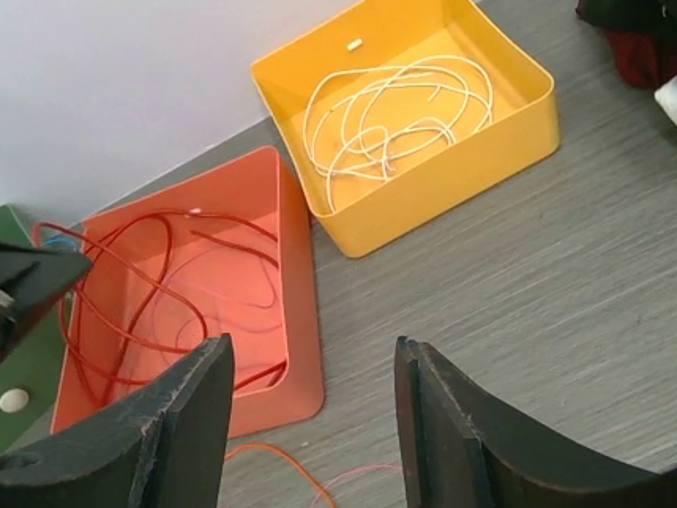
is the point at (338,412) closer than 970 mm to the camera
yep
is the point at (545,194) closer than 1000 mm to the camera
yep
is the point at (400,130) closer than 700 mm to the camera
yep
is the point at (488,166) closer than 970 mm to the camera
yep
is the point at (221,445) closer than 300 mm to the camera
yep
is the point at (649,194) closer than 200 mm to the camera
nope
